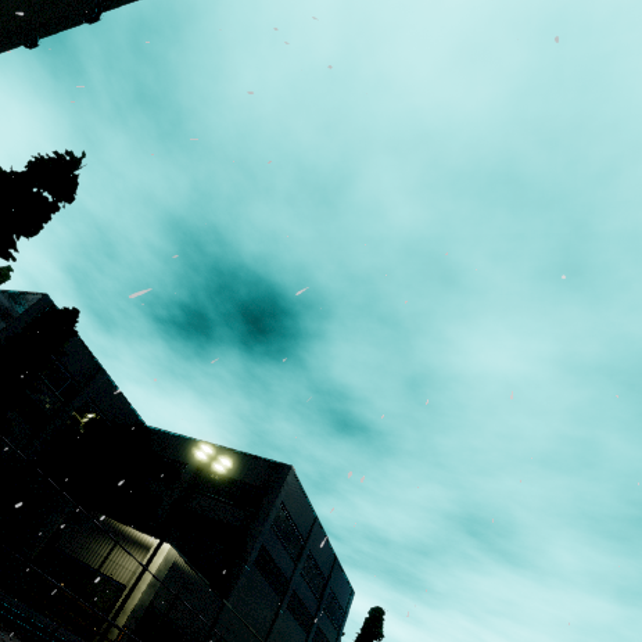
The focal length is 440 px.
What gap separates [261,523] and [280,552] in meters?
4.64

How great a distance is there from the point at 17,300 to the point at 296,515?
90.8 ft

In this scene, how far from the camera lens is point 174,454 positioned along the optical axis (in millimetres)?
38159

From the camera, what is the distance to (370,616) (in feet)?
209

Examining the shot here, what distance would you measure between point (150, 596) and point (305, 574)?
793 inches

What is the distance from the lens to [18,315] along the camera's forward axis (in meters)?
29.7

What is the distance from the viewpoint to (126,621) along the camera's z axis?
2060cm

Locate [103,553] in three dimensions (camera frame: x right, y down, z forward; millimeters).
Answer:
(-11997, 12701, 23545)

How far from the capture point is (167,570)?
2281cm

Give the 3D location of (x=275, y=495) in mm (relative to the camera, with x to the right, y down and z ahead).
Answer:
(-3561, 12830, 32784)

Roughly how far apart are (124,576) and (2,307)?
2240 cm

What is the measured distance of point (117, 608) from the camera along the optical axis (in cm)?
2100

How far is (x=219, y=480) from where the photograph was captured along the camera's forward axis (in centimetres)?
3522

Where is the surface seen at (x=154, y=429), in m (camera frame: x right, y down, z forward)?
(-15.93, 10.19, 40.95)

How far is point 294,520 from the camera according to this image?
118 feet

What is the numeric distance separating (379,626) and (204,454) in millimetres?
53331

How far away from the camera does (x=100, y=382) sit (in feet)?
119
